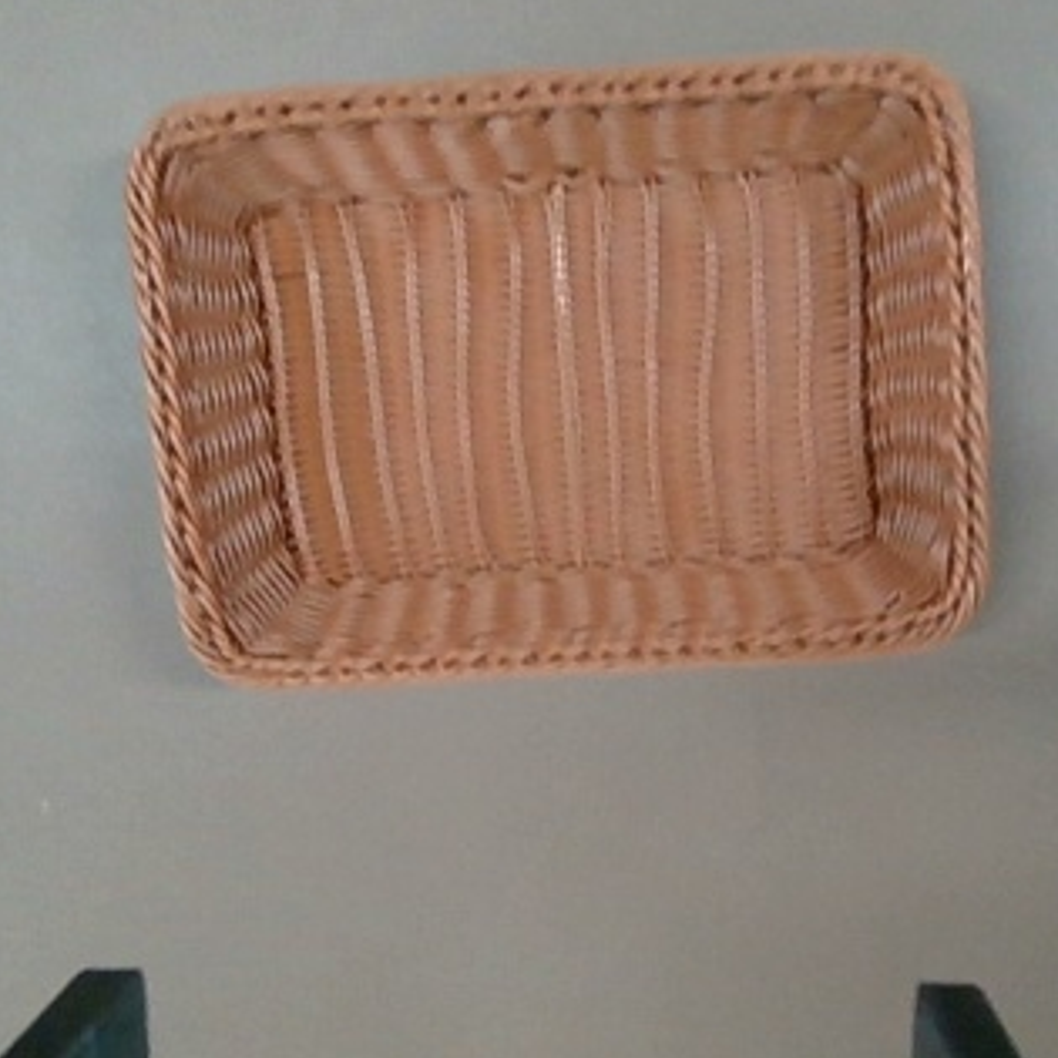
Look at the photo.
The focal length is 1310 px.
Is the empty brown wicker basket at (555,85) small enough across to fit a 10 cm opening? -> no
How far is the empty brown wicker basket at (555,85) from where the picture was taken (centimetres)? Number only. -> 52.3
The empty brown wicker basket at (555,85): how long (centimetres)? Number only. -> 34.6
